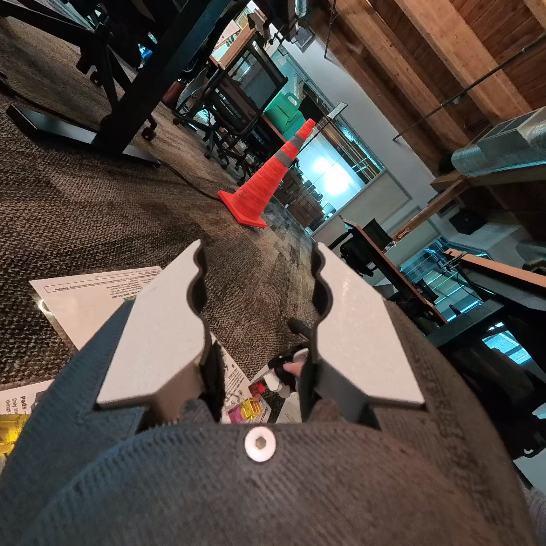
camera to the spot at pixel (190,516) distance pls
Roughly 0.041 meters.
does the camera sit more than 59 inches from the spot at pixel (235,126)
yes
